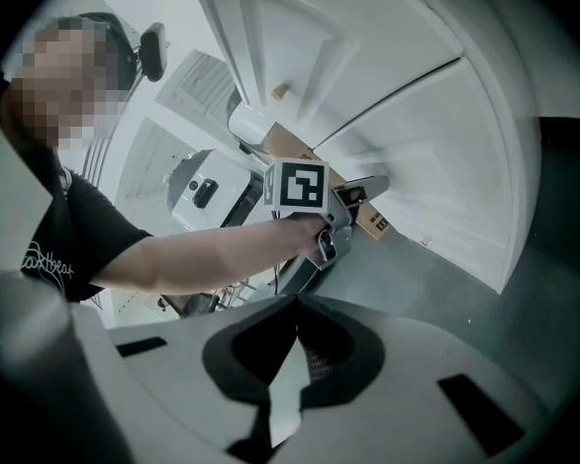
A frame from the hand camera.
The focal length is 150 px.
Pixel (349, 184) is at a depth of 7.5 inches.
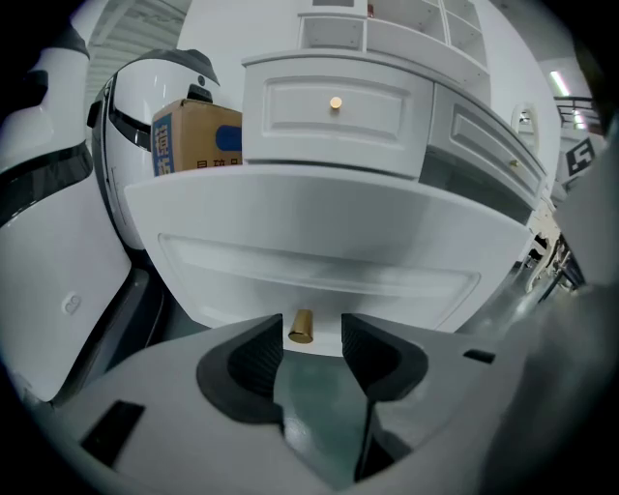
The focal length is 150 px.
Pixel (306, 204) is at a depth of 3.0 inches.
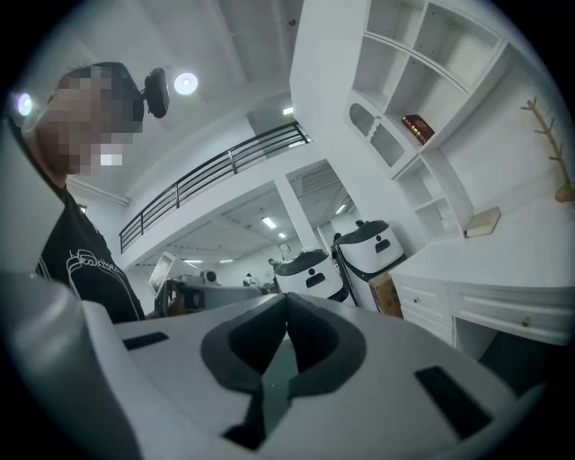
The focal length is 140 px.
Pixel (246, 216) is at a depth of 127.8 inches.
